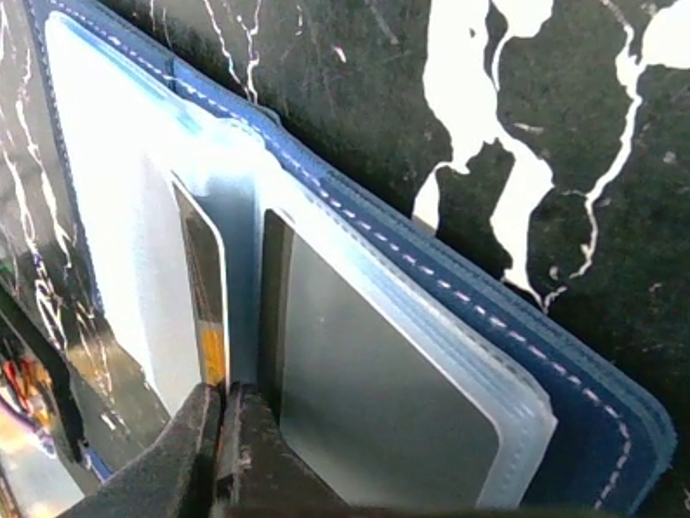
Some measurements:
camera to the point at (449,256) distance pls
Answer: 10.0cm.
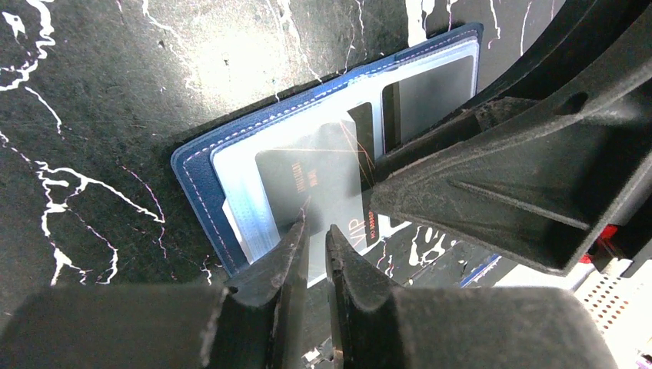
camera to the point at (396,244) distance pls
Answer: 21.9cm.
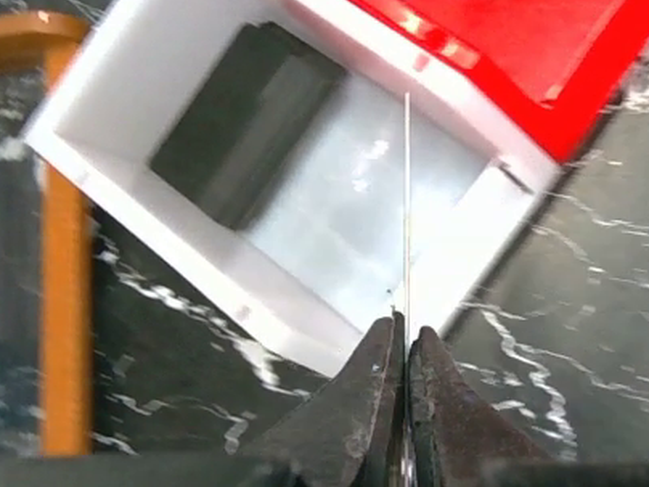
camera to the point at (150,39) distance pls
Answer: 30.8cm.
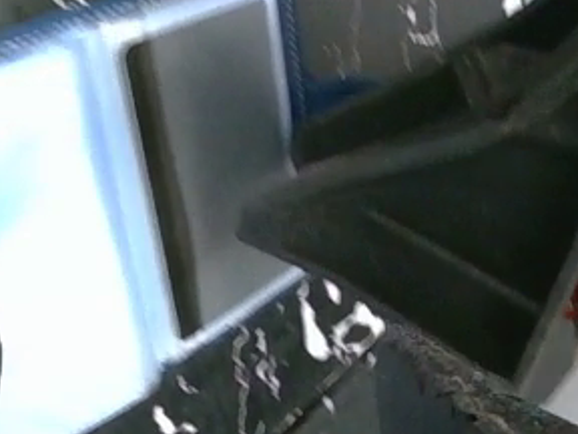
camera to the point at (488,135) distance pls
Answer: 18.3cm.
